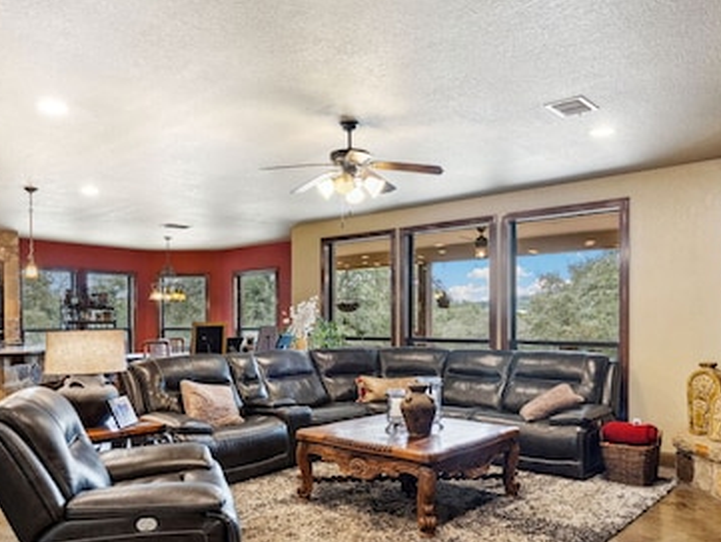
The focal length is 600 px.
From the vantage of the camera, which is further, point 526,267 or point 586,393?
point 526,267

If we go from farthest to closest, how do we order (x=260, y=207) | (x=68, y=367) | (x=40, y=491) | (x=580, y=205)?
(x=260, y=207) > (x=580, y=205) > (x=68, y=367) > (x=40, y=491)

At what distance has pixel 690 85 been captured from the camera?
3.43 m

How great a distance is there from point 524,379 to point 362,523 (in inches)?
102

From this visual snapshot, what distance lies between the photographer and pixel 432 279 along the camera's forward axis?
7.35m

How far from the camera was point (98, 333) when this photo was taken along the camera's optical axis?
355 cm

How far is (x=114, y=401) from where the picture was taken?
146 inches

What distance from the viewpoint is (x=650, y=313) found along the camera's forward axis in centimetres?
533

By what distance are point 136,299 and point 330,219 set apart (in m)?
4.78

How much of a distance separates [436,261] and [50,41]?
5.14m

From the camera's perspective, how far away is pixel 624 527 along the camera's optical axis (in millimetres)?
3504

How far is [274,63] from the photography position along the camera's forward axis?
3112 millimetres

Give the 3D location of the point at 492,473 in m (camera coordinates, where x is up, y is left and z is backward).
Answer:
(-1.62, -1.05, -4.66)

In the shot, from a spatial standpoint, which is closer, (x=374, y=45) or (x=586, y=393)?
(x=374, y=45)

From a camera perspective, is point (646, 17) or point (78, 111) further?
point (78, 111)

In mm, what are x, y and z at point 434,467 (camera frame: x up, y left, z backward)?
(-1160, -436, -3442)

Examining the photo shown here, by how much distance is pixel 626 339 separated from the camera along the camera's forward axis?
17.9 feet

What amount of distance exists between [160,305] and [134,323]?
561mm

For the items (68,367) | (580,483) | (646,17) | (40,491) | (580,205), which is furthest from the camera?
(580,205)

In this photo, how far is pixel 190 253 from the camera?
439 inches

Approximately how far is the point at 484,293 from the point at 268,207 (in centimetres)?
264

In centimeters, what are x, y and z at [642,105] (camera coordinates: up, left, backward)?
(98, -170, -375)

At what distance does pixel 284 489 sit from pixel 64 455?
2.18 metres
